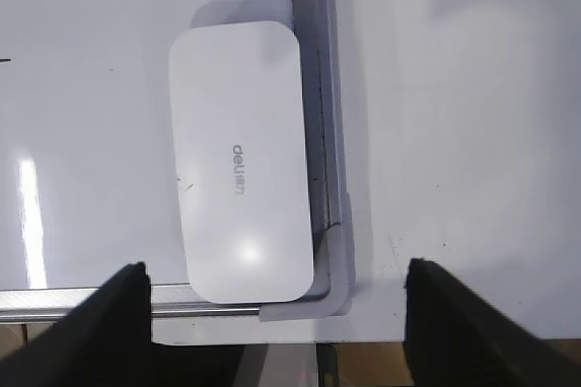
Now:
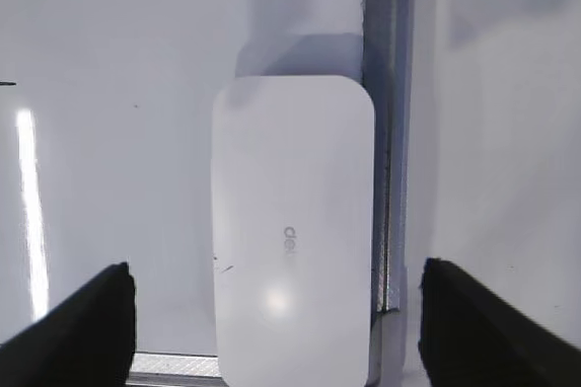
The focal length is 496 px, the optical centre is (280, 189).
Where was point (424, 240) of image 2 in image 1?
[360, 167]
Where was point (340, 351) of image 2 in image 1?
[288, 252]
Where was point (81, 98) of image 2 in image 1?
[63, 65]
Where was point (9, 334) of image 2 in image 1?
[9, 279]
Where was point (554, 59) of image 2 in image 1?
[449, 4]
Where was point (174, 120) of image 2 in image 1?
[142, 77]
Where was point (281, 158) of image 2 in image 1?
[226, 90]
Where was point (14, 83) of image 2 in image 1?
[10, 59]
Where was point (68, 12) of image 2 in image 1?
out of view
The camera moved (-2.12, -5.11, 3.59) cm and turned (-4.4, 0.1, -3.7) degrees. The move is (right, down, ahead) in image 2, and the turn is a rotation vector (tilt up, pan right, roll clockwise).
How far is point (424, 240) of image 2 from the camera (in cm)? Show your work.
Same point in image 1: (360, 167)
Lens distortion: small
Corrected for the turn = (360, 167) rotated by (4.4, -0.1, 3.7) degrees = (362, 134)
Shift in y = 134 − 240 = -106 px
Pixels from centre = 134 − 189 = -55 px
Depth = (focal length × move down − pixels from centre × move ahead) / shift = (496 × (-5.11) − (-55) × 3.59) / (-106) = (-2534.56 − (-197.45)) / (-106) = -2337.11 / (-106) = 22.0 cm
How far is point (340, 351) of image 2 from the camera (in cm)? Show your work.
Same point in image 1: (288, 252)
Lens distortion: small
Corrected for the turn = (288, 252) rotated by (4.4, -0.1, 3.7) degrees = (284, 214)
Shift in y = 214 − 351 = -137 px
Pixels from centre = 214 − 189 = 25 px
Depth = (focal length × move down − pixels from centre × move ahead) / shift = (496 × (-5.11) − 25 × 3.59) / (-137) = (-2534.56 − 89.75) / (-137) = -2624.31 / (-137) = 19.2 cm
